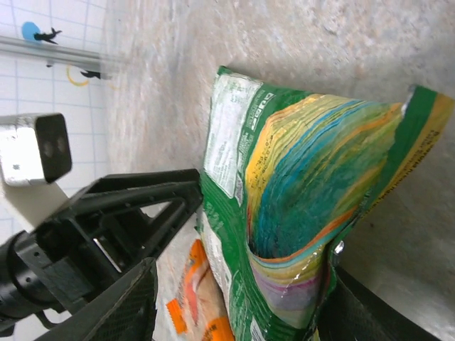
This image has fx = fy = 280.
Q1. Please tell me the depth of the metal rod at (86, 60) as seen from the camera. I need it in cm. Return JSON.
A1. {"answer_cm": 82.6}

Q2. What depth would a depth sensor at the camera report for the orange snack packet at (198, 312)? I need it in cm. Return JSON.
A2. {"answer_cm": 18.9}

